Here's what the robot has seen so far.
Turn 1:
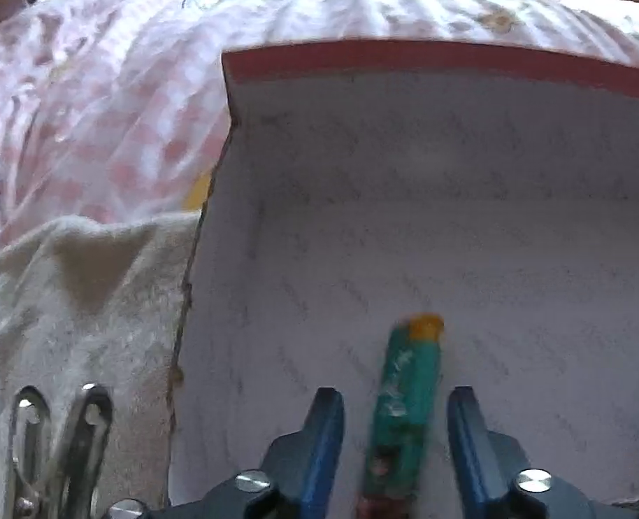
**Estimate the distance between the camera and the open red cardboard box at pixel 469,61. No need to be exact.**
157 mm or so.

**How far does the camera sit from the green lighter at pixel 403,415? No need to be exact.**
Somewhere near 141 mm.

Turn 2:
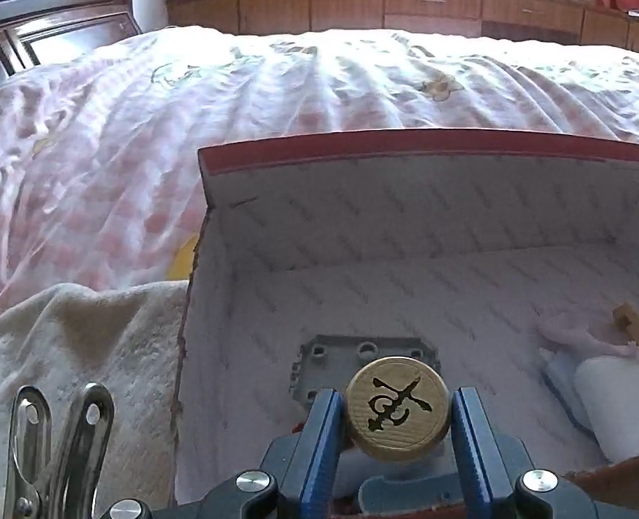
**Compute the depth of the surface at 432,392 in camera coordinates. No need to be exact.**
About 113 mm.

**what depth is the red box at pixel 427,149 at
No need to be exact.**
About 215 mm.

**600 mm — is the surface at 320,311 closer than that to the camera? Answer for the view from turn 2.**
yes

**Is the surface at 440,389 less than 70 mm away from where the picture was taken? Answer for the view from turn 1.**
no

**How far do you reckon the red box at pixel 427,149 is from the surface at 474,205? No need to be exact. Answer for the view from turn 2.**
About 51 mm, straight-line.

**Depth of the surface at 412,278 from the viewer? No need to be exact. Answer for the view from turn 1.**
Its depth is about 191 mm.

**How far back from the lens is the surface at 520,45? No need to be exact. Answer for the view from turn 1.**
The depth is 149 mm.

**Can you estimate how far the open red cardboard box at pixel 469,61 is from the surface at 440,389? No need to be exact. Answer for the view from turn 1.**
The distance is about 134 mm.

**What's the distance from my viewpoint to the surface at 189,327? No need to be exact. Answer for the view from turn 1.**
It's 132 mm away.

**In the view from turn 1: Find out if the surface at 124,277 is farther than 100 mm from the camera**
yes

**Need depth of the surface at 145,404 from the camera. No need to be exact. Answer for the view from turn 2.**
Around 211 mm.

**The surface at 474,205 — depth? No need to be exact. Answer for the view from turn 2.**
That's 242 mm.

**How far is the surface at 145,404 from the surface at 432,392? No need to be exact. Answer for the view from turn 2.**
It's about 166 mm.

